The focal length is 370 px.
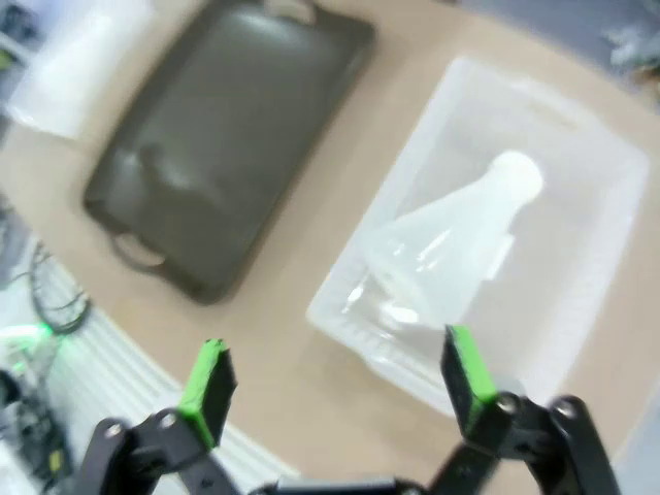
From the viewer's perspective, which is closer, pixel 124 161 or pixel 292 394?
pixel 292 394

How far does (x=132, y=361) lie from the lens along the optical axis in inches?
24.03

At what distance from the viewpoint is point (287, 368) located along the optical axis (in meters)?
0.387

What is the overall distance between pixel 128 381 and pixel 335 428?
0.457 meters

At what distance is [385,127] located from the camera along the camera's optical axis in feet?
1.304

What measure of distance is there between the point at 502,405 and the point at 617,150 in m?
0.331

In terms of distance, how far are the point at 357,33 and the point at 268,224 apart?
0.854 ft

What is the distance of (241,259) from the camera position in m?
0.394

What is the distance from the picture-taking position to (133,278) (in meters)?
0.442

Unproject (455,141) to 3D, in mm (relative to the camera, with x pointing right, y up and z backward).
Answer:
(135, 125, -378)

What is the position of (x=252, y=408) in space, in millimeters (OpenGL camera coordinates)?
(-88, -170, -389)

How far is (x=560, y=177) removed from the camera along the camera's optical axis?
34.9 cm

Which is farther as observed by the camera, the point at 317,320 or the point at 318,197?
the point at 318,197

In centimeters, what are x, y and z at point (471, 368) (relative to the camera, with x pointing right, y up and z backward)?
(4.4, -3.5, -10.9)

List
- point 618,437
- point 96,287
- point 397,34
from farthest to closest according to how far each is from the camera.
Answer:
point 96,287 > point 397,34 > point 618,437

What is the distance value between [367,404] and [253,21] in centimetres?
51.6

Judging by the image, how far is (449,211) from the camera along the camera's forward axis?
362 mm

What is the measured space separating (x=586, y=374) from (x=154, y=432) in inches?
15.58

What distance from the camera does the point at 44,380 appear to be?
63.4 cm

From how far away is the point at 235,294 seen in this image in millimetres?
408

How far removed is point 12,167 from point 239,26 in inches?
21.48

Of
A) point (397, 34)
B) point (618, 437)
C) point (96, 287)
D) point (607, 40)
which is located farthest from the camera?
point (607, 40)

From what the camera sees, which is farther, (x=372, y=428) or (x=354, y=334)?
(x=372, y=428)
